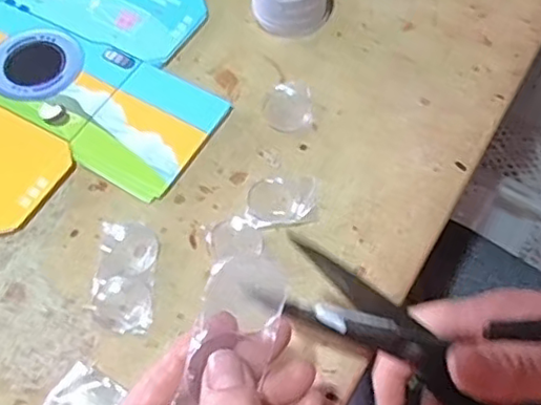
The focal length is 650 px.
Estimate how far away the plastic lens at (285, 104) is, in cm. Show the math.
Edge pixels: (288, 81), (288, 133)
True span: about 3.1 cm
Span in pixels = 133 - 81 = 52 px
Depth = focal length * true span / span in pixels = 650 * 3.1 / 52 = 38.8 cm
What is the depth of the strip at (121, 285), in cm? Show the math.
Edge pixels: (130, 222), (119, 334)
True span: about 5.9 cm
Span in pixels = sqrt((130 - 119)^2 + (334 - 222)^2) = 113 px
Depth = focal length * true span / span in pixels = 650 * 5.9 / 113 = 33.9 cm
